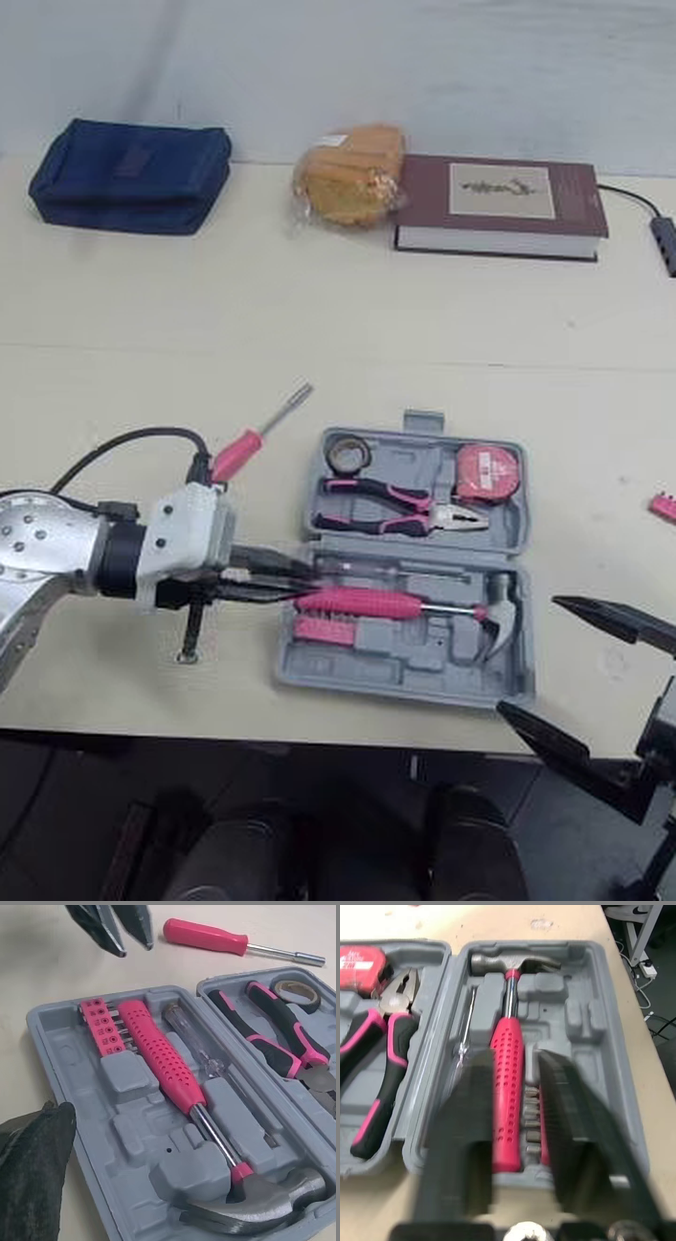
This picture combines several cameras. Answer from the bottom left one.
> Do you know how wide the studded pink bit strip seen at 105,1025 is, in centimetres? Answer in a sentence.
Side to side, the width of the studded pink bit strip seen at 105,1025 is about 1.7 centimetres.
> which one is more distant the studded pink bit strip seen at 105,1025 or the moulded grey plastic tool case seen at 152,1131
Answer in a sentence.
Between the studded pink bit strip seen at 105,1025 and the moulded grey plastic tool case seen at 152,1131, the more distant from the lens is the studded pink bit strip.
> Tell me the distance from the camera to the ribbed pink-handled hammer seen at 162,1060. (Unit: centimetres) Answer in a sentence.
Looking through the camera, the ribbed pink-handled hammer seen at 162,1060 is about 23.2 centimetres away.
